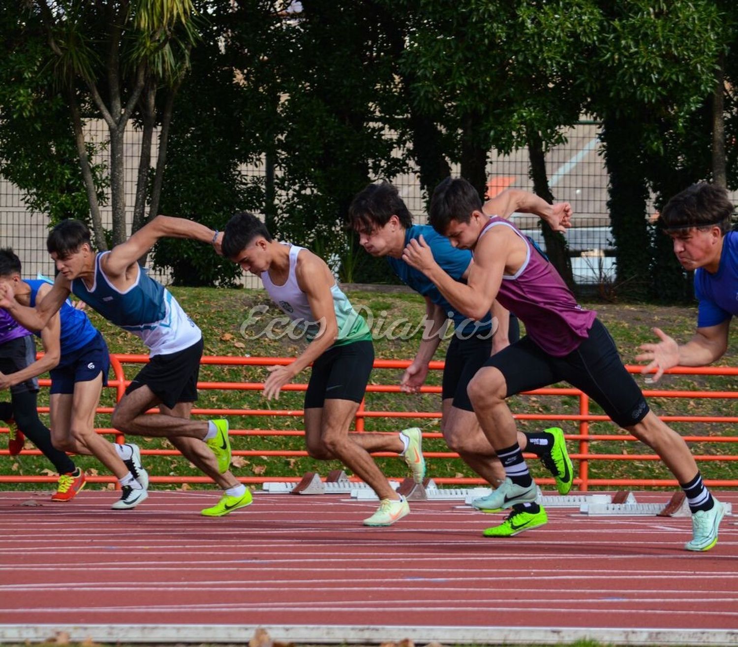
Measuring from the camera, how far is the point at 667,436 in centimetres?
1259

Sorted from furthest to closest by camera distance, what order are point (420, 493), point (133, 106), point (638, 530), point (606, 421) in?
point (133, 106)
point (606, 421)
point (420, 493)
point (638, 530)

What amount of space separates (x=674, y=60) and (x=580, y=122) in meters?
3.73

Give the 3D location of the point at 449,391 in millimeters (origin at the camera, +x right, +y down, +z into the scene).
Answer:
(541, 459, 16172)

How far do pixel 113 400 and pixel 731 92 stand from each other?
42.7 feet

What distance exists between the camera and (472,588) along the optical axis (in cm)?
1056

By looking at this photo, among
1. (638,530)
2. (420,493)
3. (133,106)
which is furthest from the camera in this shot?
(133,106)

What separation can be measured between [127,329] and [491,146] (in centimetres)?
1760

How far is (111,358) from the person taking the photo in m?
21.1

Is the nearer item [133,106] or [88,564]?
[88,564]

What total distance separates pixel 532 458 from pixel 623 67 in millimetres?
5584

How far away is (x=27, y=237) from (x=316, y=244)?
5878mm

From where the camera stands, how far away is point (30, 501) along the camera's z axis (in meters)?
19.6

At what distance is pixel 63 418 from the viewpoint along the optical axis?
17781 mm

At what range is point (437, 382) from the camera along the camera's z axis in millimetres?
29078

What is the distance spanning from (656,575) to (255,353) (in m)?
18.4

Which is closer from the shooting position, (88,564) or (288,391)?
(88,564)

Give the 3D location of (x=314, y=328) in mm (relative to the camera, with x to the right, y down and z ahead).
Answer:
(-347, 33, 15320)

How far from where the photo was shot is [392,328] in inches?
1236

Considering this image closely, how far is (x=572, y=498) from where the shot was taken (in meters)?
20.0

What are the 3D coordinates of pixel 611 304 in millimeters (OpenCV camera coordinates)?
(3596, -288, 35656)

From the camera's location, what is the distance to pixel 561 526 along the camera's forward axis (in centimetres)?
1658

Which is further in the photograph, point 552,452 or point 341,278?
point 341,278
